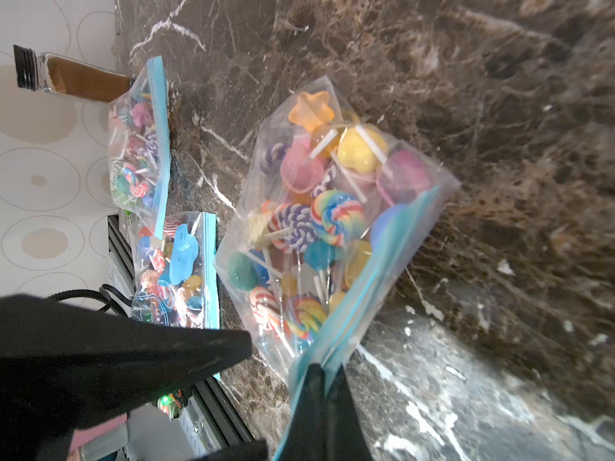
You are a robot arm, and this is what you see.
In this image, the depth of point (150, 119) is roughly 27.3 cm.
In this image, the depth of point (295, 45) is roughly 15.6 cm.
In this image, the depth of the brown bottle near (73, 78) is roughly 33.4 cm.
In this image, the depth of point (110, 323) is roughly 9.5 cm.
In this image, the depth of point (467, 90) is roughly 9.6 cm.
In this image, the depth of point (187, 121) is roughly 26.7 cm.
